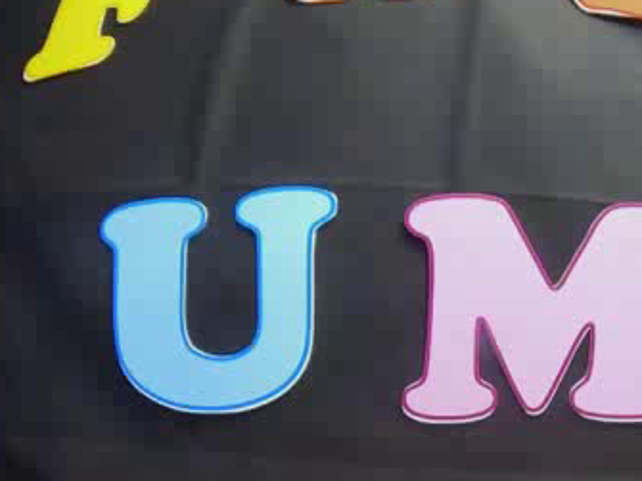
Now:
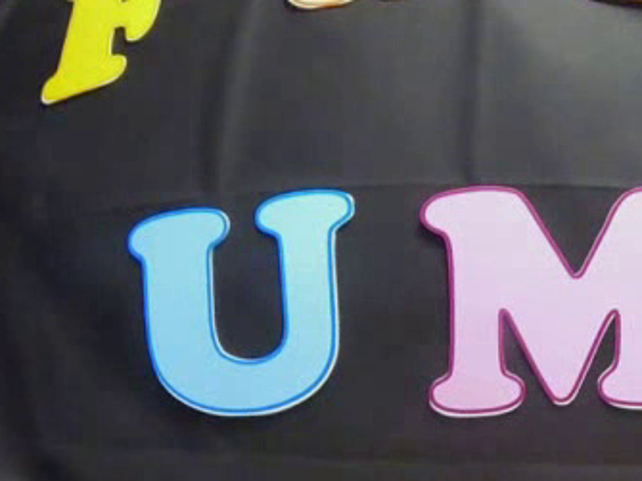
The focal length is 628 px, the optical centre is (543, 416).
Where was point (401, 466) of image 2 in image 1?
[368, 470]
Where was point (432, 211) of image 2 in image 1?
[415, 215]
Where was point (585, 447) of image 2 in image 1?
[552, 457]
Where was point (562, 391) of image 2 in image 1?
[534, 401]
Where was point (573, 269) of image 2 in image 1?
[552, 280]
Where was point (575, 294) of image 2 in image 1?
[553, 305]
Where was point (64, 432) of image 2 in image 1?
[22, 423]
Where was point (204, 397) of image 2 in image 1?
[170, 393]
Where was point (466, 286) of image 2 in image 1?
[445, 292]
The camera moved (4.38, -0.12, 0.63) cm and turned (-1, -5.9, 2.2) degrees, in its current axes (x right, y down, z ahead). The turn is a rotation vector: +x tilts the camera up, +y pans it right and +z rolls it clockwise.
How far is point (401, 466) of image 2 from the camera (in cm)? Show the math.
In image 1: (368, 470)
Lens distortion: too large to triangulate
Estimated depth ≈ 78.4 cm
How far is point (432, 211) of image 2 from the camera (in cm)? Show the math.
In image 1: (415, 215)
Lens distortion: too large to triangulate
Estimated depth ≈ 71.5 cm
